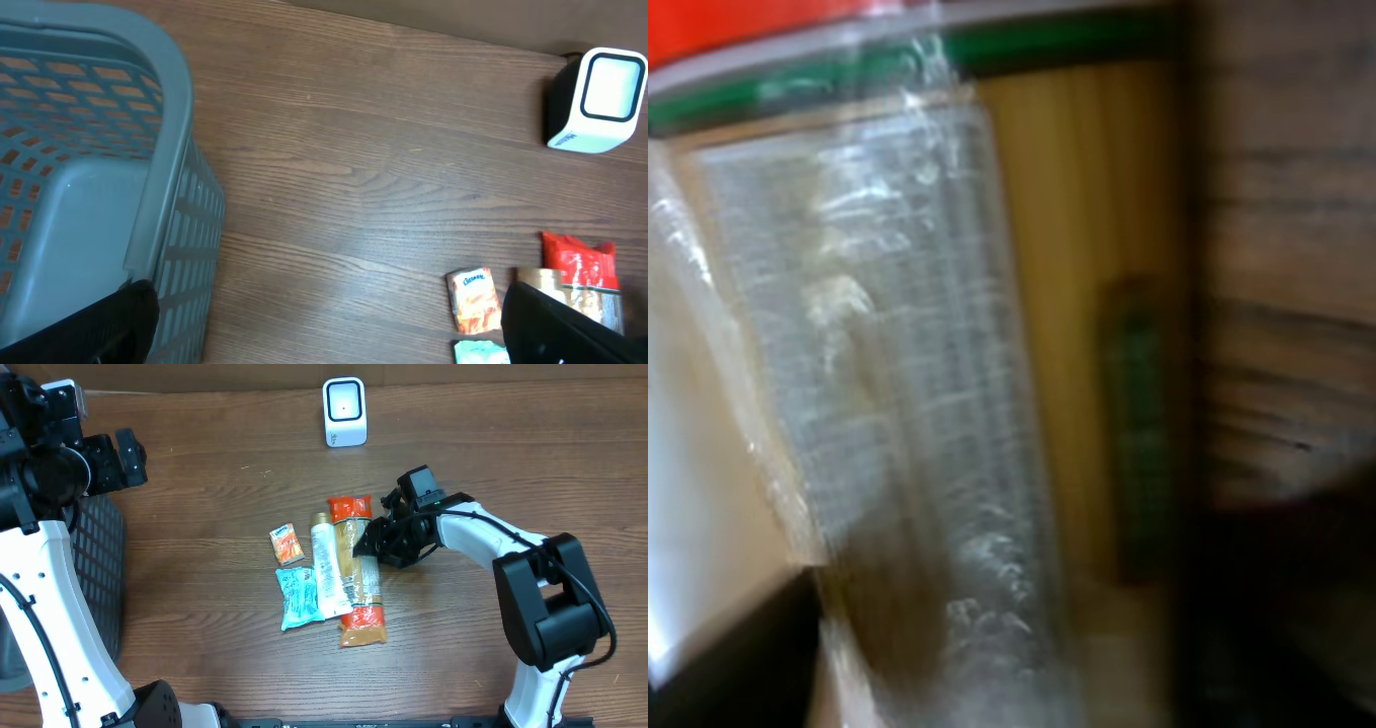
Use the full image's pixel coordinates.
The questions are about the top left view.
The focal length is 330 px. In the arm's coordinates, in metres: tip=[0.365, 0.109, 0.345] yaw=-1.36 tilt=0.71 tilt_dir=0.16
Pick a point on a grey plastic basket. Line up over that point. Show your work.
Grey plastic basket: at (91, 152)
Where the gripper would land: (312, 276)
Error right in the picture ≈ -0.282 m
Error up in the picture ≈ 0.148 m
Picture right, in the arm's axes = (cos(yaw), sin(yaw)) = (cos(-1.36), sin(-1.36)) = (0.209, -0.978)
Picture up, in the arm's axes = (-sin(yaw), cos(yaw)) = (0.978, 0.209)
Move = error right × picture right + error up × picture up = -0.282 × (0.209, -0.978) + 0.148 × (0.978, 0.209) = (0.086, 0.307) m
Goal = tip + move = (0.365, 0.109) + (0.086, 0.307) = (0.451, 0.416) m
Distance to move = √(0.086² + 0.307²) = 0.319 m
Already lined up (within 0.02 m)? 0.319 ≥ 0.02, so no
